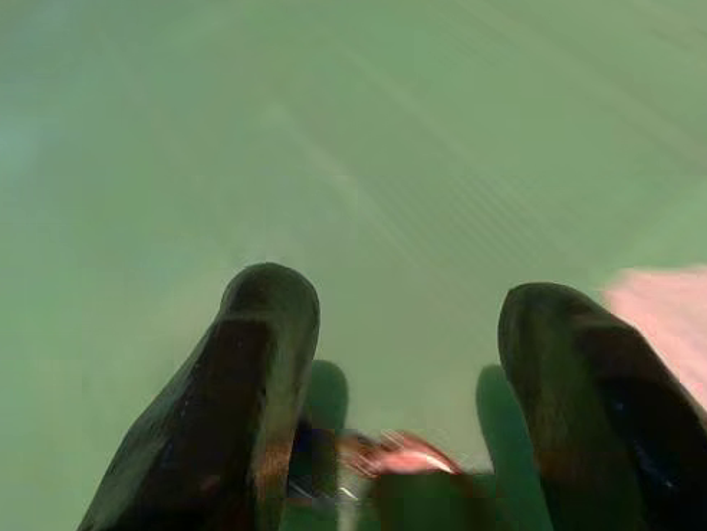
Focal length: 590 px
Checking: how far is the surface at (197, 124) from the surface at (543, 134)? 136 mm
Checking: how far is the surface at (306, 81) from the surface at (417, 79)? 46 mm
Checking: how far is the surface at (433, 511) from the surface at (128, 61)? 245 mm
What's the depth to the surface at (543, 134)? 191 mm
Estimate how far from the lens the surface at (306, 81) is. 236 mm
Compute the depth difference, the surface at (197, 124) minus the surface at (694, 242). 77 mm
